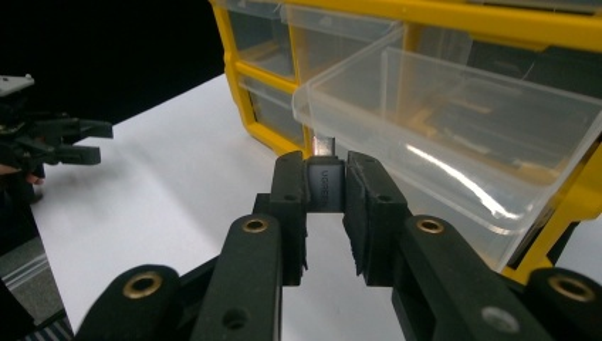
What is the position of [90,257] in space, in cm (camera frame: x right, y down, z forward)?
(-23.8, 9.9, 34.7)

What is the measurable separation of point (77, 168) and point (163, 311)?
0.533 meters

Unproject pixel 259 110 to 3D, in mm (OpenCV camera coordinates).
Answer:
(-59, -86, 441)

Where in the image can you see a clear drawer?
(456,135)

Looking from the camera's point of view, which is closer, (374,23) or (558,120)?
(558,120)

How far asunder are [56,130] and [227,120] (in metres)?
0.236

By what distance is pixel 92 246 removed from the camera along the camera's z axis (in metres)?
0.358

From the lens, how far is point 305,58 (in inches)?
11.51

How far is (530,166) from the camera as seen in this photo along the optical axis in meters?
0.160

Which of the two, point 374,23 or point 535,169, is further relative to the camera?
point 374,23

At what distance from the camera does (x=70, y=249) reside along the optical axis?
35.9 centimetres

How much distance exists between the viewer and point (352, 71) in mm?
183

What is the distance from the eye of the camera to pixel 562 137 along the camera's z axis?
14.1cm

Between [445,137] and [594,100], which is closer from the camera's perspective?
[594,100]

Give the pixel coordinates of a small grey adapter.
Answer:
(324, 186)

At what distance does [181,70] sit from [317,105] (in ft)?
3.585

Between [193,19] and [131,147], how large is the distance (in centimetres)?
74.5

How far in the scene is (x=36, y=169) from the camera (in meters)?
0.375

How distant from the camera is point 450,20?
0.175m
